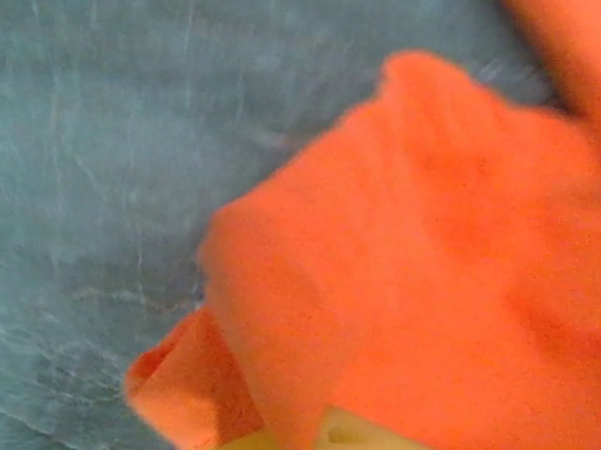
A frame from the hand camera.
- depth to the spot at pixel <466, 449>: 16 centimetres.
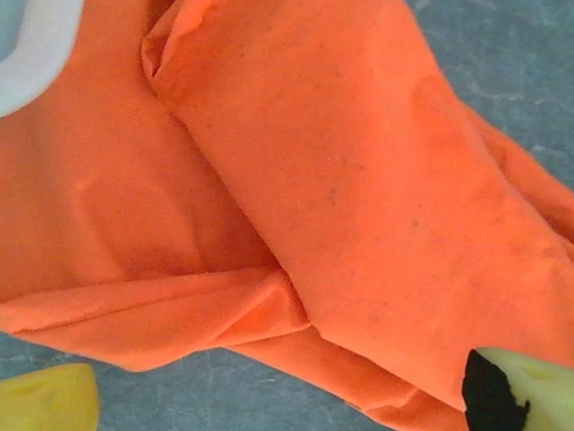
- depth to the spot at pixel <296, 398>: 27 centimetres.
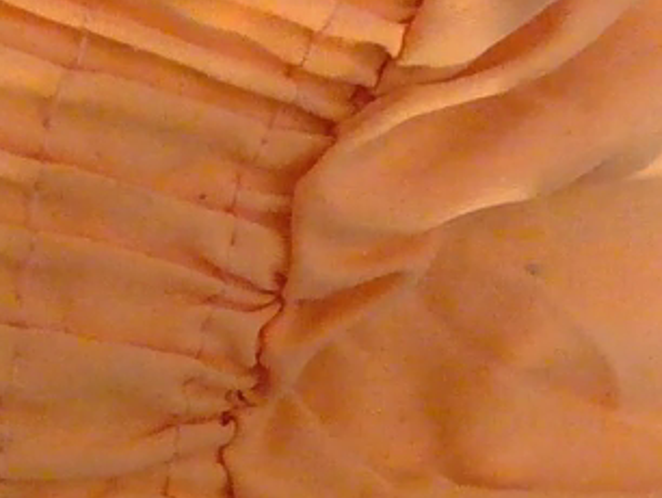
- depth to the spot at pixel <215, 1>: 8 centimetres.
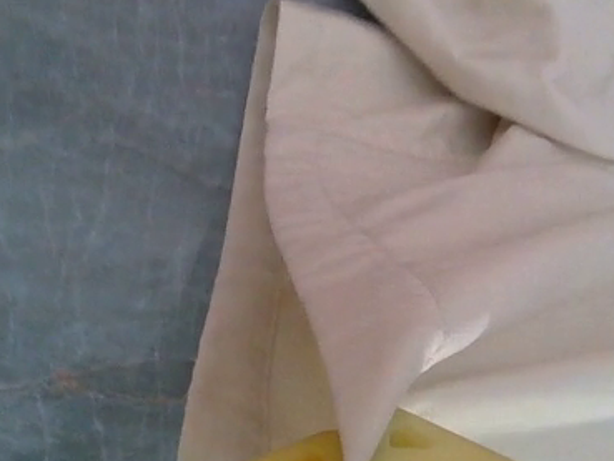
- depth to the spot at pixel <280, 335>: 28 centimetres.
